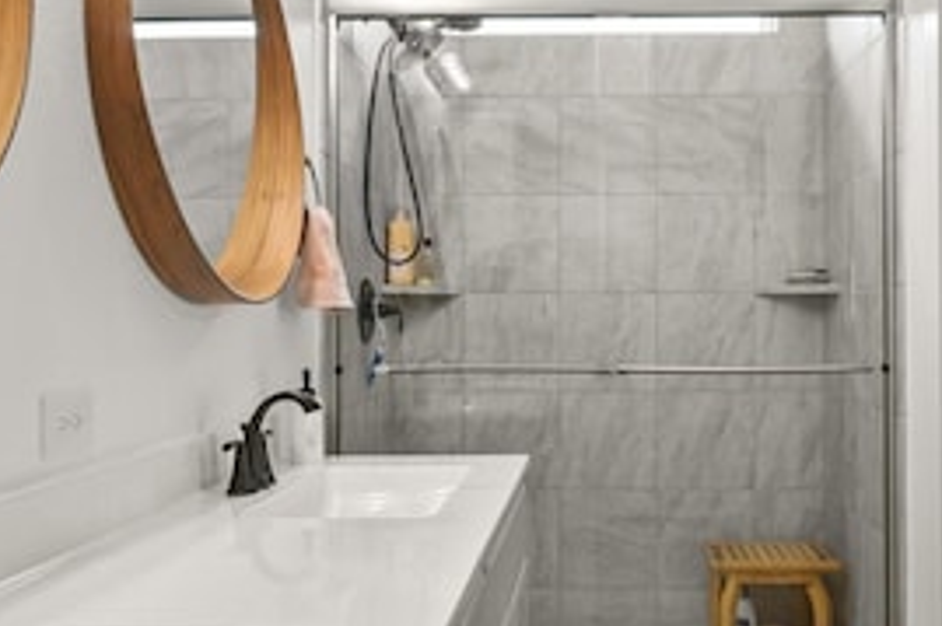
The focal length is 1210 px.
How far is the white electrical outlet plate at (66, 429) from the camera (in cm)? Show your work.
Endpoints: (66, 389), (66, 458)
Physical span ≈ 8.7 cm
Span in the image = 458 - 389 = 69 px
Depth = focal length × physical span / span in the image = 1210 × 8.7 / 69 = 152.6 cm
